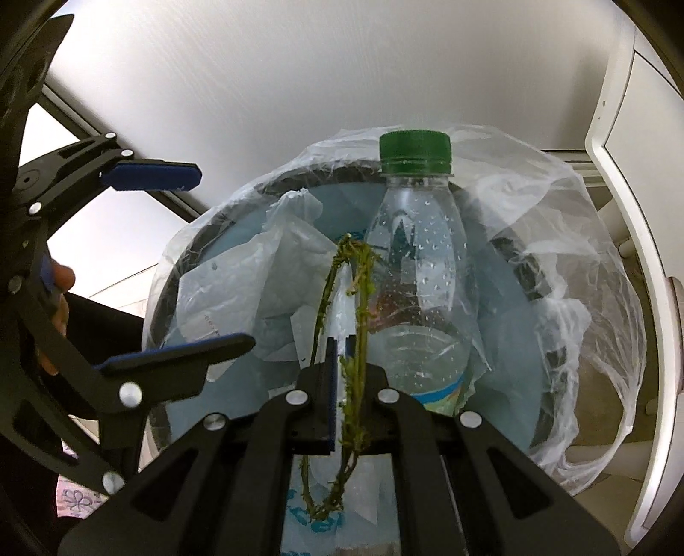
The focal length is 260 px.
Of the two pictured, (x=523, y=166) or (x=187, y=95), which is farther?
(x=187, y=95)

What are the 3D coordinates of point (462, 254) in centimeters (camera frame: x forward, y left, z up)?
(9.9, -4.9, 1.2)

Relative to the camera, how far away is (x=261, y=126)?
0.909 ft

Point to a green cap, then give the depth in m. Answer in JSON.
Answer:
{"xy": [416, 152], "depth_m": 0.084}

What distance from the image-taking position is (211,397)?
173 millimetres

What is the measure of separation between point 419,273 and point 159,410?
6.98 inches

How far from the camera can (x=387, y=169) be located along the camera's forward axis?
9.6cm

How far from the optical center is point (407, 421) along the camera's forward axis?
0.064 meters

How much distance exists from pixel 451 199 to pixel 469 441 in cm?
8.6

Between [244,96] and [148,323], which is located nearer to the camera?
[148,323]

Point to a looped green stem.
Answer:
[355, 300]

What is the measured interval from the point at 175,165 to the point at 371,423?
0.148 m

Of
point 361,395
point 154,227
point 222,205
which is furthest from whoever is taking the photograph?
point 154,227

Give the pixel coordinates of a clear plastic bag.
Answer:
[569,240]

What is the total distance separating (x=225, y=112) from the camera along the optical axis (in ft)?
0.805

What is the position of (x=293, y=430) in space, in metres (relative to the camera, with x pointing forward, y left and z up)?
(0.066, 0.013, -0.042)

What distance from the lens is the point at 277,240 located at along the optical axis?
151 millimetres

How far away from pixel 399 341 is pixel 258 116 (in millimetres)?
302

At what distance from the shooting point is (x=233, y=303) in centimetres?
14.7

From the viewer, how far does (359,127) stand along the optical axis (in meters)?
0.298
